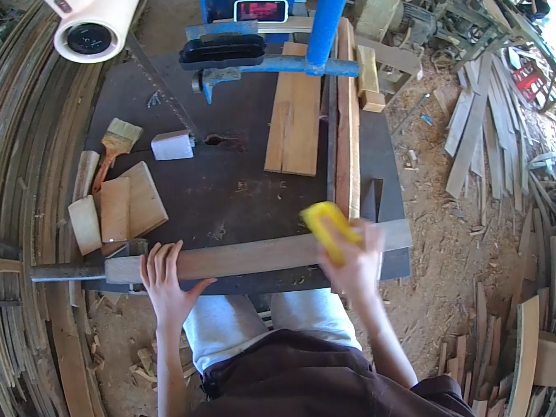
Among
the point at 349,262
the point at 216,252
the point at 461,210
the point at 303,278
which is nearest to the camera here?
the point at 349,262

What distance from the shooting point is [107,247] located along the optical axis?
44.6 centimetres

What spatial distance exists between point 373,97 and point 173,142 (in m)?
0.474

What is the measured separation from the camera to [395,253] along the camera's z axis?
0.511 m

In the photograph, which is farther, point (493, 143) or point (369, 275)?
point (493, 143)

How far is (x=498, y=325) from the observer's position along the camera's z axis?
108.3cm

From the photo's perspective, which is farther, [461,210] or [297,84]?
[461,210]

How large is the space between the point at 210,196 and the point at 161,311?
0.247m

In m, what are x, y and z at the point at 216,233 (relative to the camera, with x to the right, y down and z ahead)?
(-0.123, 0.050, 0.494)

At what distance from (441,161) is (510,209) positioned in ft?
2.598

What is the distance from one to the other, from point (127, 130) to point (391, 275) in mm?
682

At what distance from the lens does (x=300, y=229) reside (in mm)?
506

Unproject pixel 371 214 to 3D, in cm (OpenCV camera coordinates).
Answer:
(19.6, 1.2, 51.0)

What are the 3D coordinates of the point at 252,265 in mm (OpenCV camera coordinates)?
(-43, 97, 425)

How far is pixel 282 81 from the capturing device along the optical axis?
0.563 meters

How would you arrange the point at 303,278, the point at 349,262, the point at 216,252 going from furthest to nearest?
1. the point at 303,278
2. the point at 216,252
3. the point at 349,262

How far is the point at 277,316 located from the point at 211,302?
0.148m

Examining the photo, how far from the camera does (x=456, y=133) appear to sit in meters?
1.434

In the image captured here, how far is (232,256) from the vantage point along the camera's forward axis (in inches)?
16.70

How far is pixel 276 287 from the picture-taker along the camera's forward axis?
493 millimetres

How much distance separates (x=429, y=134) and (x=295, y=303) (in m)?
1.597

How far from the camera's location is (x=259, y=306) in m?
0.698
